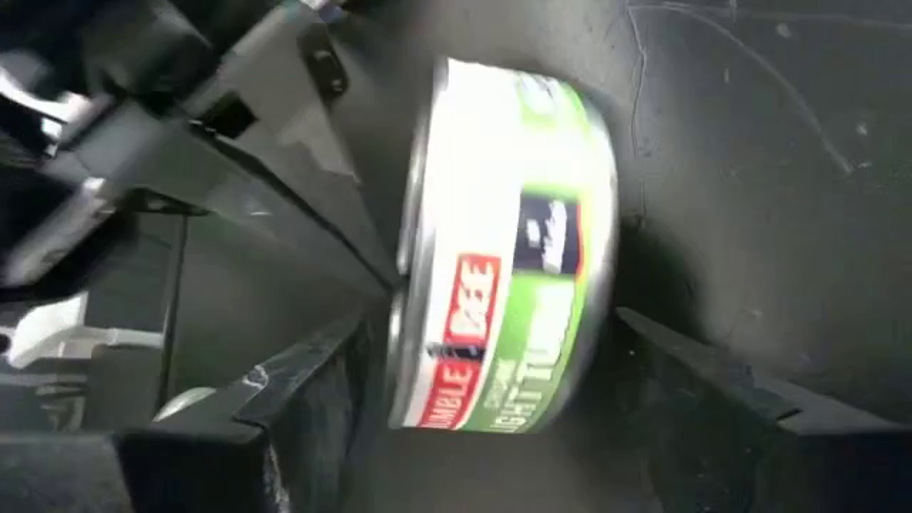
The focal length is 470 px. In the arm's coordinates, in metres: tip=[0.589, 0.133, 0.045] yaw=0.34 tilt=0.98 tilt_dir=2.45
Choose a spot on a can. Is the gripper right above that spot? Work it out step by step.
Can: at (505, 258)
Spot straight below the gripper: (497, 335)
Error right in the picture ≈ 0.013 m
Error up in the picture ≈ 0.009 m
Picture right, in the arm's axes = (cos(yaw), sin(yaw)) = (cos(0.34), sin(0.34)) = (0.943, 0.333)
Picture up, in the arm's axes = (-sin(yaw), cos(yaw)) = (-0.333, 0.943)
Move = error right × picture right + error up × picture up = 0.013 × (0.943, 0.333) + 0.009 × (-0.333, 0.943) = (0.009, 0.013) m
Goal = tip + move = (0.589, 0.133) + (0.009, 0.013) = (0.598, 0.146) m
Distance to move = √(0.009² + 0.013²) = 0.016 m
Lined up (within 0.02 m)? 0.016 < 0.02, so yes
